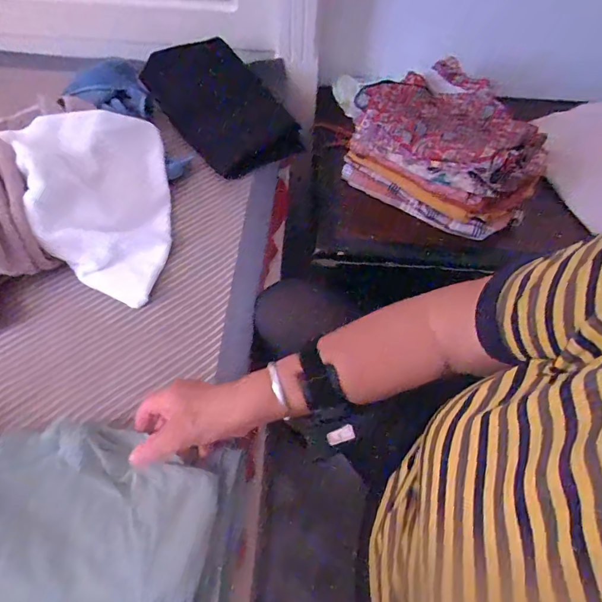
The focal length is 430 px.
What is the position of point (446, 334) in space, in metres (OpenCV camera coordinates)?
(0.141, 0.032, 0.412)

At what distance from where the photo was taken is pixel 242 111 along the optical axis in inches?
30.29

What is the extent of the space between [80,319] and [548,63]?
94.5 centimetres

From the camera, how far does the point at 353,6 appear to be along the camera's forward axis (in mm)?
732

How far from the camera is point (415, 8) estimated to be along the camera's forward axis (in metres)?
0.705

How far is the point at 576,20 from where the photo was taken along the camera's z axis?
2.263ft

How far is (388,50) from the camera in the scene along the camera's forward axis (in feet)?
2.817

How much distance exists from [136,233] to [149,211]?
0.041m

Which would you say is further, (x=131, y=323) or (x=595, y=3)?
(x=595, y=3)

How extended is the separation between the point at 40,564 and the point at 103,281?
327 millimetres

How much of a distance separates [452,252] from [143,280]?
1.603ft

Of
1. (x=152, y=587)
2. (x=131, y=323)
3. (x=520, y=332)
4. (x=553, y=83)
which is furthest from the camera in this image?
(x=553, y=83)

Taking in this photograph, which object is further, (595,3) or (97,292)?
(595,3)

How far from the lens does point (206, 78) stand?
738mm

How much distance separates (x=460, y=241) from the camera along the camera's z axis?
70.5 centimetres

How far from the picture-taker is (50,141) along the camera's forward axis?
572 mm

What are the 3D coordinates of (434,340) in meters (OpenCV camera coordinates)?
(0.130, 0.039, 0.416)

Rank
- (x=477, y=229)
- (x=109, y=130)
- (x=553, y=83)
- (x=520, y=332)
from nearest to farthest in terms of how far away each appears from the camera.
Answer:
1. (x=520, y=332)
2. (x=109, y=130)
3. (x=477, y=229)
4. (x=553, y=83)

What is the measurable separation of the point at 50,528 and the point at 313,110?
800 mm

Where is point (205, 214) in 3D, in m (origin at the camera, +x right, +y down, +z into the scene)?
(-0.147, -0.133, 0.654)

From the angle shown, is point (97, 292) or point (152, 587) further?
point (97, 292)

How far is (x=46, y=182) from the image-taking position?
0.539m

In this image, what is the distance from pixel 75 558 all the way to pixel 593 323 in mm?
472
